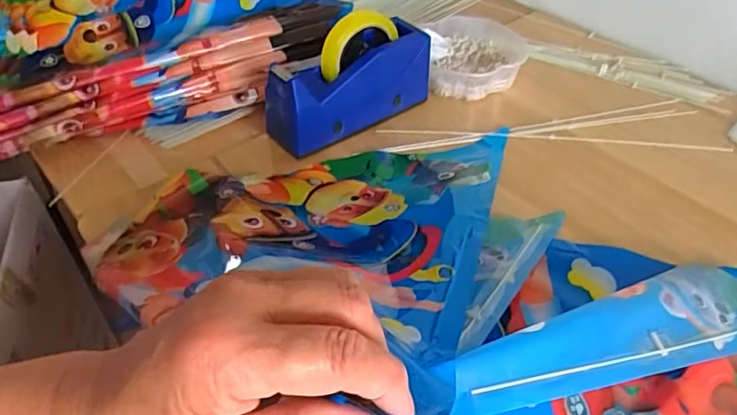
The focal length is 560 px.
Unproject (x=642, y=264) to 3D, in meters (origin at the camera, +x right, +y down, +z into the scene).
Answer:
(0.254, 0.053, 0.515)

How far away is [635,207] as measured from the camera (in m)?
0.596

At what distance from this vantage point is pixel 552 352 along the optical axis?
1.151 ft

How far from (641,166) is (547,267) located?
0.218 metres

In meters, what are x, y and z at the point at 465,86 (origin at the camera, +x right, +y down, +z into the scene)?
(0.123, -0.154, 0.705)

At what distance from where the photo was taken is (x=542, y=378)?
1.102 ft

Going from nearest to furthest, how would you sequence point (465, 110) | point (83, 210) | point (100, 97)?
point (83, 210)
point (100, 97)
point (465, 110)

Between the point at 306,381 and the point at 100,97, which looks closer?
the point at 306,381

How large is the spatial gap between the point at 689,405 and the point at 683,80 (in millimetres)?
509

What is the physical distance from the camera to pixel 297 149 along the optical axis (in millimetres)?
614

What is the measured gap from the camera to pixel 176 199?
57.1cm

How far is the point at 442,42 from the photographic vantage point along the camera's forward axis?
749 mm

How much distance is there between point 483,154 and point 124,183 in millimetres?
397

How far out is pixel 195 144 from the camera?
0.664m

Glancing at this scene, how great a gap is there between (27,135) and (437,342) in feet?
1.657

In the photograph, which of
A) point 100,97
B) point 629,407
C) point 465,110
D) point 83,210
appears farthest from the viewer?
point 465,110

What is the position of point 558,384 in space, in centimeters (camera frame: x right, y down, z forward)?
(11.6, 10.8, 33.9)

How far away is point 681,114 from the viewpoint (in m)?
0.711

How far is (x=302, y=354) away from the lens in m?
0.176

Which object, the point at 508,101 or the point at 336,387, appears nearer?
the point at 336,387

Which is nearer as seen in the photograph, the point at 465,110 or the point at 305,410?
the point at 305,410

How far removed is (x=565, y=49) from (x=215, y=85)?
51.2 centimetres

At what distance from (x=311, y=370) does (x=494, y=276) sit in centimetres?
31.9
